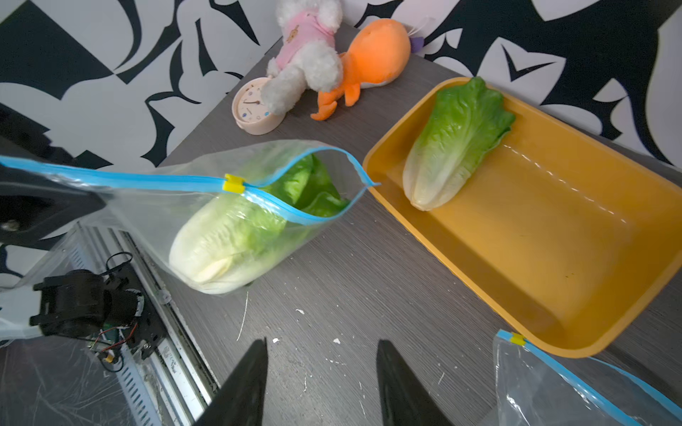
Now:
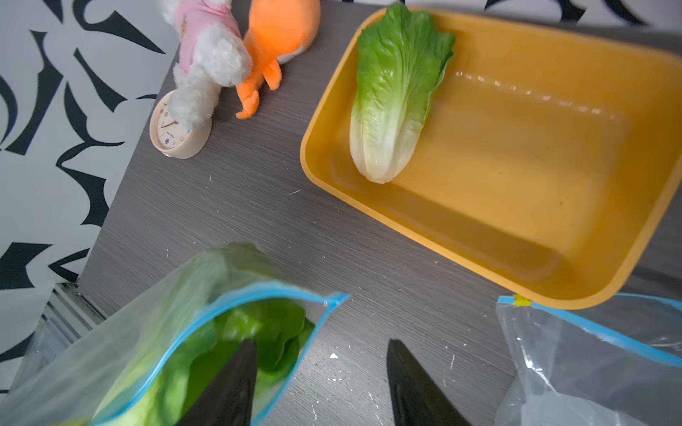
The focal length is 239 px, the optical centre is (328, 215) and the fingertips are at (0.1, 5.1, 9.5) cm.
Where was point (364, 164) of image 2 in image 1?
[413, 189]
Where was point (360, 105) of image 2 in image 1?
[424, 142]
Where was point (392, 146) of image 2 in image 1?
[443, 181]
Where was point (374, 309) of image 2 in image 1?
[384, 312]
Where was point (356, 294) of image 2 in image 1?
[371, 295]
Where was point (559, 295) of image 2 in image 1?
[550, 342]
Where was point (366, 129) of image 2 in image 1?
[424, 161]
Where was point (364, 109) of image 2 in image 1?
[428, 146]
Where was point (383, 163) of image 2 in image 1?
[430, 193]
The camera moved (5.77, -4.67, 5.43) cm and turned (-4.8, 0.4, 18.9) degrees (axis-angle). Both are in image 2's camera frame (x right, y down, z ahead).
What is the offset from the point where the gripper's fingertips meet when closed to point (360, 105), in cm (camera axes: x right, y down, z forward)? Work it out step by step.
Match in image 1: (424, 142)
Lens distortion: small, but non-square pixels can throw off triangulation
Estimated depth ≈ 29.5 cm
Right of the camera ≈ 4.0 cm
Down from the camera ≈ -12.6 cm
Offset = (right, down, depth) − fingertips = (4.0, -12.6, 29.5) − (0.1, 5.1, 9.5) = (3.9, -17.7, 20.0) cm
Between the fingers? no
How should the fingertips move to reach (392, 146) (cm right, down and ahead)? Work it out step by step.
Match in image 1: (443, 181)
Lens distortion: small
With the camera's turn undone = (443, 181) rotated by (4.8, -0.4, -18.9) degrees = (423, 125)
Parallax in x = 423 − 392 = 31 px
Pixels from centre = 423 − 328 = 95 px
Depth = (focal length × move right − pixels from centre × move ahead) / parallax = (239 × 5.77 − 95 × 5.43) / 31 = (1379.03 − 515.85) / 31 = 863.18 / 31 = 27.8 cm
Right of the camera ≈ 7.5 cm
Down from the camera ≈ -7.5 cm
Offset = (right, down, depth) − fingertips = (7.5, -7.5, 27.8) − (0.1, 5.1, 9.5) = (7.4, -12.6, 18.3) cm
Between the fingers? no
